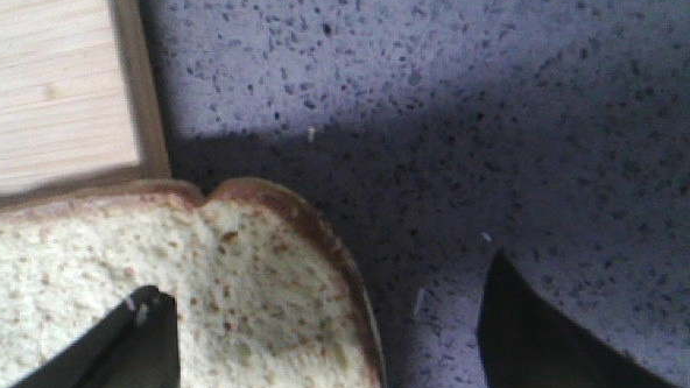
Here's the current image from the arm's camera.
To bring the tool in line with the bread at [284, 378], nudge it left.
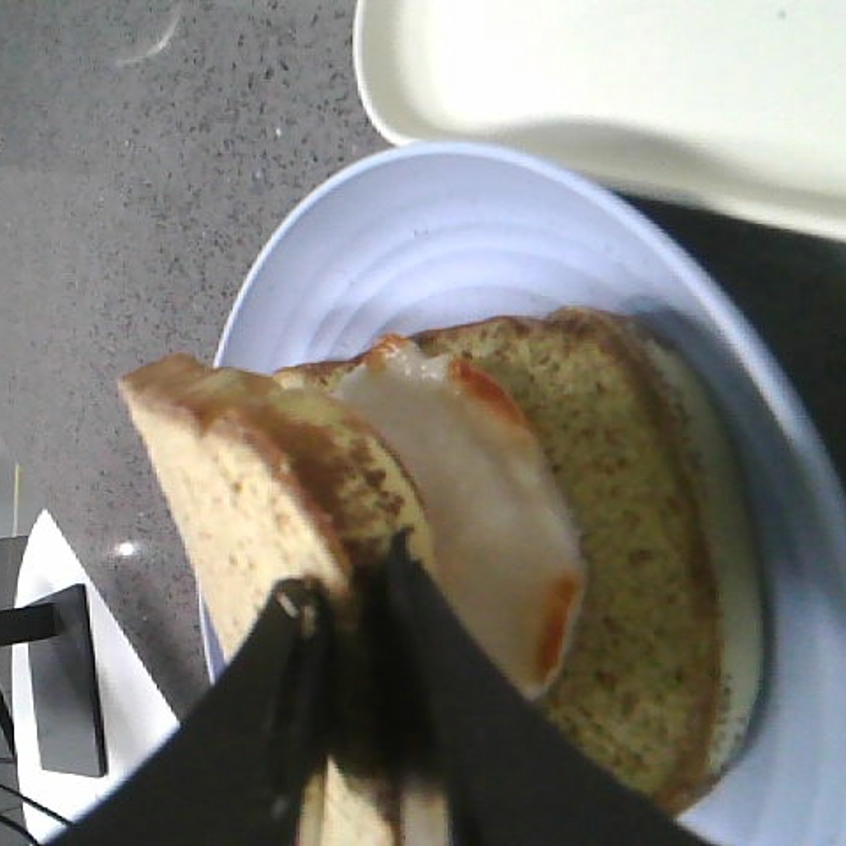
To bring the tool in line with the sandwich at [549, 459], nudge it right.
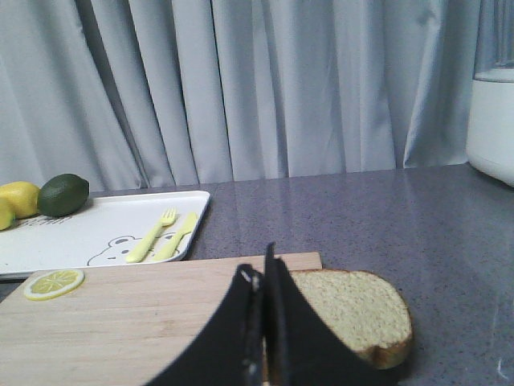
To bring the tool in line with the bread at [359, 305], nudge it right.
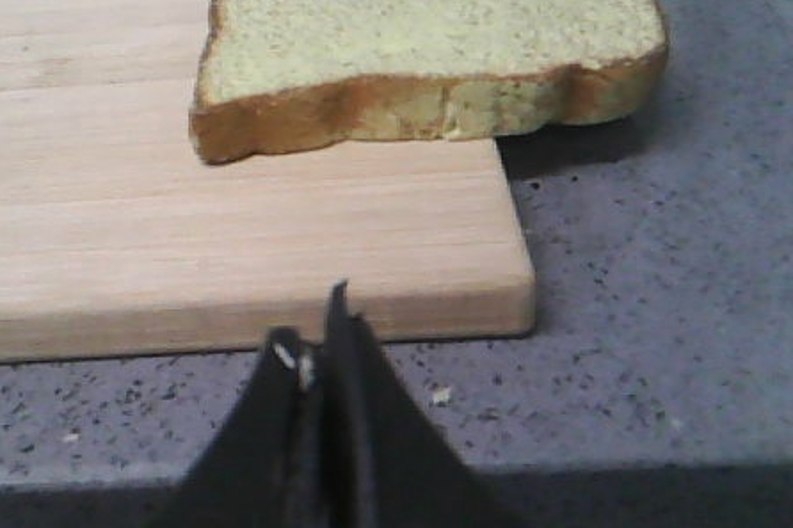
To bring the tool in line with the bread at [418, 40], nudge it right.
